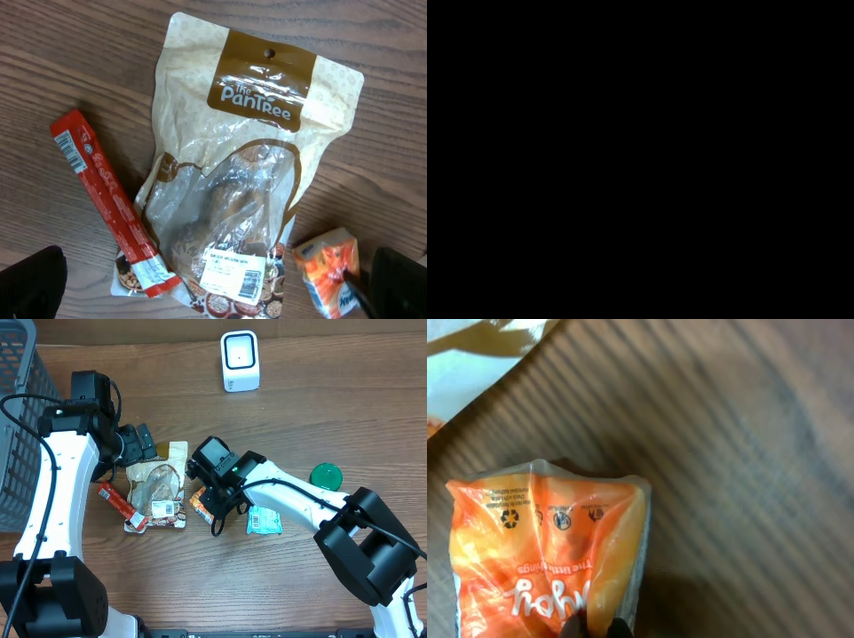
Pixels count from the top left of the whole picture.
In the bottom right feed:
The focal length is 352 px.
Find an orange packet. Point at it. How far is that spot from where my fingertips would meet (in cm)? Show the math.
Where the fingertips would meet: at (600, 635), depth ≈ 9.5 cm
Orange packet: at (545, 573), depth ≈ 8.6 cm
Forward = object depth - fingertip depth = 8.6 - 9.5 = -0.9 cm
Right of the fingertips ≈ -1.3 cm
Down from the fingertips ≈ -1.9 cm
Distance = √(forward² + right² + down²) = √((-0.9)² + (-1.3)² + (-1.9)²) = 2.5 cm
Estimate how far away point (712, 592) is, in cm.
10.4
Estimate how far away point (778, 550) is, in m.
0.10
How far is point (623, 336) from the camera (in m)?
0.10
